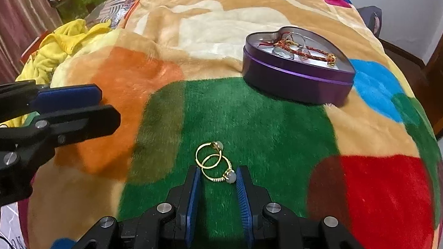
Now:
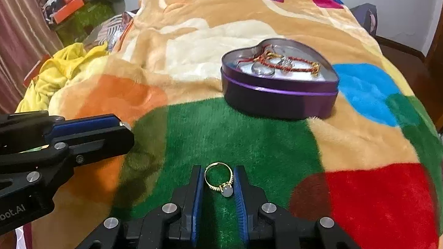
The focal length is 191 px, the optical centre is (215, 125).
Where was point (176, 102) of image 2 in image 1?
[194, 79]
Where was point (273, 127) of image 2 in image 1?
[292, 109]
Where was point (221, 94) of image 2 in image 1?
[240, 74]
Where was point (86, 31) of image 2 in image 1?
[87, 9]
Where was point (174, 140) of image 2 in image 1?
[193, 114]
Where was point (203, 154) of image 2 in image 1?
[224, 131]
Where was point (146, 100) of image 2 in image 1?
[161, 75]
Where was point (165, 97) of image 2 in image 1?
[180, 73]
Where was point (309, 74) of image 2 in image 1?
[326, 63]
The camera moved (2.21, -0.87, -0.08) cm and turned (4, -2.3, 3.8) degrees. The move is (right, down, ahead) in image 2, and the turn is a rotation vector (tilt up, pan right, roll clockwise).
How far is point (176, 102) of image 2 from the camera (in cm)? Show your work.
Match in image 1: (194, 79)
Lens distortion: small
Without the rotation = (194, 79) rotated by (-4, 2.3, -3.8) degrees = (199, 94)
Disparity in x = 199 − 176 = 23 px
Pixels from centre = 199 − 215 = -16 px
Depth = (focal length × move right − pixels from centre × move ahead) ÷ disparity = (191 × 2.21 − (-16) × (-0.08)) ÷ 23 = (422.11 − 1.28) ÷ 23 = 420.83 ÷ 23 = 18.3 cm
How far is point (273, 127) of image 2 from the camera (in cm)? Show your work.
Match in image 1: (292, 109)
Lens distortion: too large to triangulate
Depth by eye ≈ 14.4 cm
